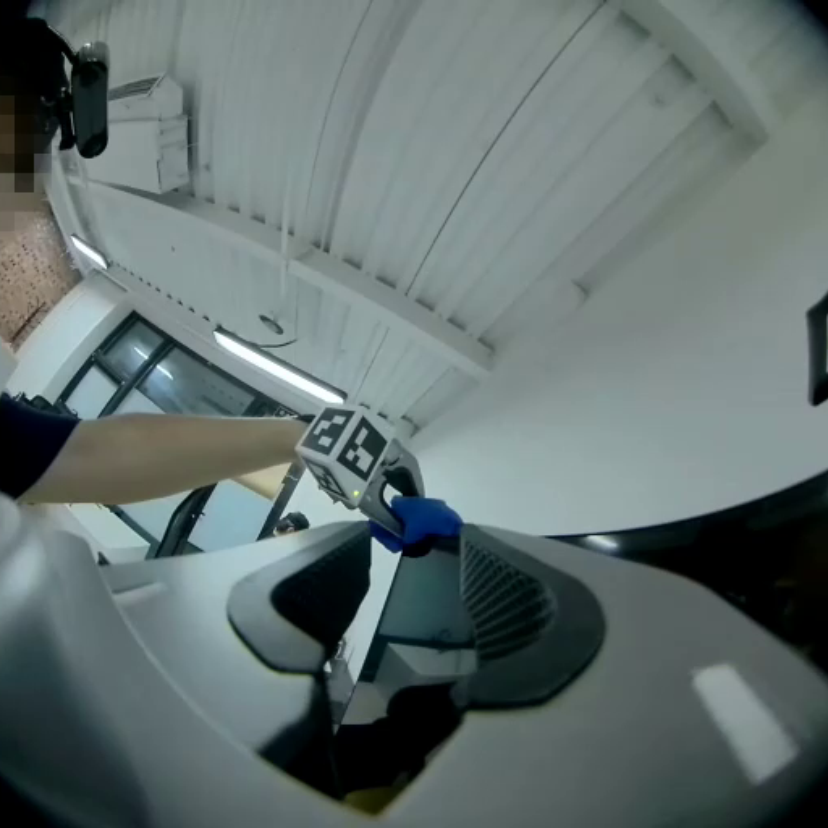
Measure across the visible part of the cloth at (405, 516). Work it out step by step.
Real span ≈ 8.2 cm
Edge pixels: (391, 500), (432, 544)
Apparent span = √((432 - 391)² + (544 - 500)²) = 60 px
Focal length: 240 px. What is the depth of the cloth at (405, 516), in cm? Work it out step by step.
Depth = focal length × real span / apparent span = 240 × 8.2 / 60 = 32.8 cm
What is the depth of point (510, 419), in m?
1.099
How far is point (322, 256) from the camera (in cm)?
122.3
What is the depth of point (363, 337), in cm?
176.7
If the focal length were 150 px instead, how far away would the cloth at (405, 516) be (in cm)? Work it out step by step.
Depth = focal length × real span / apparent span = 150 × 8.2 / 60 = 20.5 cm
